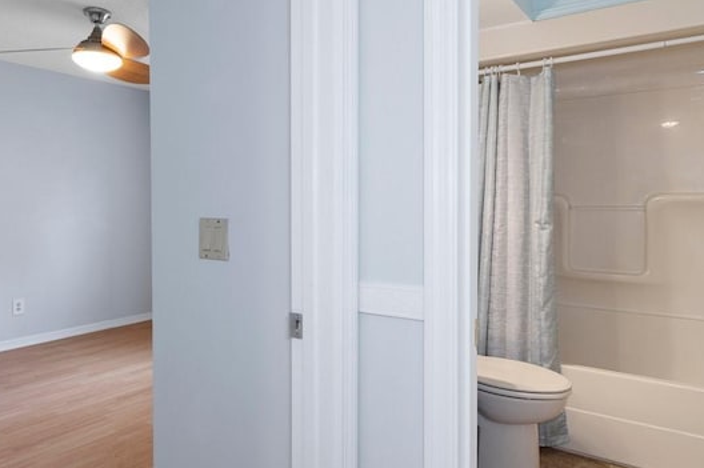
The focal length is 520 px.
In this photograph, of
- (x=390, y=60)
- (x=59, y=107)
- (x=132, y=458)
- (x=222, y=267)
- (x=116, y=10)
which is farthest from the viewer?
(x=59, y=107)

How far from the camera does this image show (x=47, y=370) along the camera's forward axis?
12.1ft

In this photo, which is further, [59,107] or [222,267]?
[59,107]

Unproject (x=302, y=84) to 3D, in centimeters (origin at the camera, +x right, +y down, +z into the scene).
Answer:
(-11, -33, 115)

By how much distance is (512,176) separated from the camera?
8.62 feet

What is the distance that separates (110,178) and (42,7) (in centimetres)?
217

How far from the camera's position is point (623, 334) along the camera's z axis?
320 cm

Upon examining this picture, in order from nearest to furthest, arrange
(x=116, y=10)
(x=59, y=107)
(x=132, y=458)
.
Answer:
(x=132, y=458) < (x=116, y=10) < (x=59, y=107)

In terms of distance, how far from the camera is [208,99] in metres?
1.32

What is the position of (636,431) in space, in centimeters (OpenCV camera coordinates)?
(125, 87, 241)

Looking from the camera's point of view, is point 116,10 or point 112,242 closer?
point 116,10

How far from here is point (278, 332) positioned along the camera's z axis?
1.23 metres

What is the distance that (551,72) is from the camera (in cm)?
261

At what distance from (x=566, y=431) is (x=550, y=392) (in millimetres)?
589

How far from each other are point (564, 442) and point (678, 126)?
182 centimetres

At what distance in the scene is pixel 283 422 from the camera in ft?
4.04

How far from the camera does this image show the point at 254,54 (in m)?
1.24

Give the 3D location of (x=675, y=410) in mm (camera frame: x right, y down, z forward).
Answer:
(1393, 758, 2356)

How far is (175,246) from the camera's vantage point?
1.40m

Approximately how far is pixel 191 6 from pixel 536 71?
2.08 m

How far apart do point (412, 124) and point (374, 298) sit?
0.38m

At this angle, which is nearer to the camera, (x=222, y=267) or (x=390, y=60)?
(x=390, y=60)

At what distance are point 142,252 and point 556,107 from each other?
4067 millimetres
